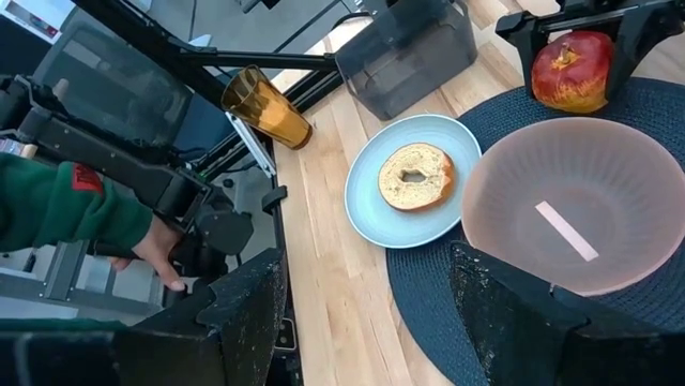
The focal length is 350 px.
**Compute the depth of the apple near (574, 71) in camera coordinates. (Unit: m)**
0.338

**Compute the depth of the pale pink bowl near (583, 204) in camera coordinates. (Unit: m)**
0.349

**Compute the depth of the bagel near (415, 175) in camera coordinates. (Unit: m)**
0.466

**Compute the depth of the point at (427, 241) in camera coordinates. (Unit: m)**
0.410

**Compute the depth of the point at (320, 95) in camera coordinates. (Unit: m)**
0.692

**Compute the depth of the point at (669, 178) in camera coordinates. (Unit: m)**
0.273

